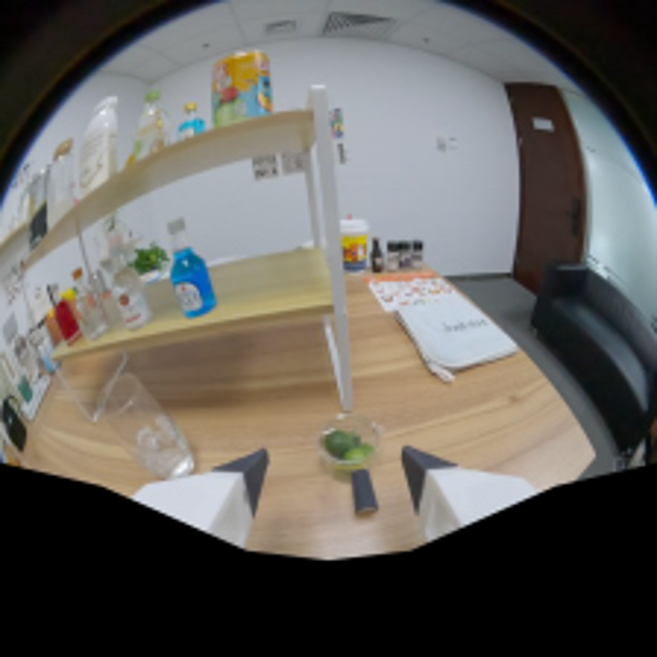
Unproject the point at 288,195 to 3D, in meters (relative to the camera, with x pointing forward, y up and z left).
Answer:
(1.757, 1.038, 0.305)

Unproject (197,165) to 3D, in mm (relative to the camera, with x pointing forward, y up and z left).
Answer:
(228, 197, 156)

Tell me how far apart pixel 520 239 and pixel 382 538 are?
10.009 ft

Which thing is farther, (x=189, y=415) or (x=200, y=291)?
(x=189, y=415)

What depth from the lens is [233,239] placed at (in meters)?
1.882

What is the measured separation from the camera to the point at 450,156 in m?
1.666

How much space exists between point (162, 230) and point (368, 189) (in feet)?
5.714

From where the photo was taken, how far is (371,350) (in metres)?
0.420

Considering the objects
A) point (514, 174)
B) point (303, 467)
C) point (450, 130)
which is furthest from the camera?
point (514, 174)

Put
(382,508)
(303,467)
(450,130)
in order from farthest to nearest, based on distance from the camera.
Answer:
1. (450,130)
2. (303,467)
3. (382,508)

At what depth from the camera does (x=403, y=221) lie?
1977mm

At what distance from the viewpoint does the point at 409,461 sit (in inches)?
4.57

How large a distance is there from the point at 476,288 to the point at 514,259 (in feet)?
2.593

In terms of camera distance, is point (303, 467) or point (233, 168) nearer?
point (303, 467)

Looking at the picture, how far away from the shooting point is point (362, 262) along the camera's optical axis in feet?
2.181

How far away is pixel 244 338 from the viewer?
0.480 meters

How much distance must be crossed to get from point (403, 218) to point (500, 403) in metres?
2.016

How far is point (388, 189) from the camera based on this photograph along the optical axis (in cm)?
181.1

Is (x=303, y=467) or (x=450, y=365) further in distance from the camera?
(x=450, y=365)

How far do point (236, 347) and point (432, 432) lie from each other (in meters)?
0.364

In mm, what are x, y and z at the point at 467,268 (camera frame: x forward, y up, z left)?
(2289, 633, -1419)

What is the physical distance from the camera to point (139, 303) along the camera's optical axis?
224 millimetres

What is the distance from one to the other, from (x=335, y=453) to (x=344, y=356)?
0.323 feet
